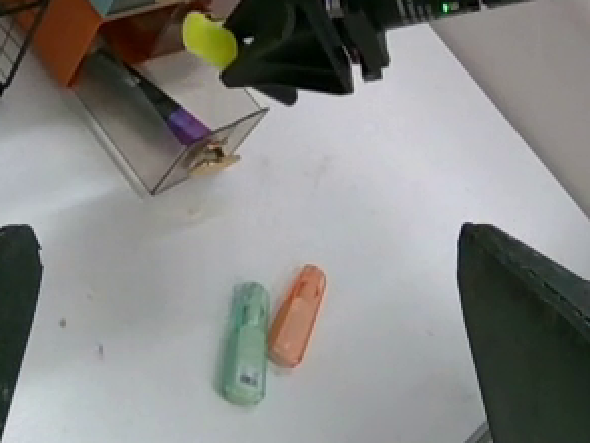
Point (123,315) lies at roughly 0.49 metres from the camera.
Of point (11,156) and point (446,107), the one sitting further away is point (446,107).
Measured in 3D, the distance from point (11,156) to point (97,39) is 0.11 metres.
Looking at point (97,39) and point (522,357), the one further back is point (97,39).
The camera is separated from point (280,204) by 0.61 metres.
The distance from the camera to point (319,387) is 0.54 metres.
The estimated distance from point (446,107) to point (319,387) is 0.38 metres.
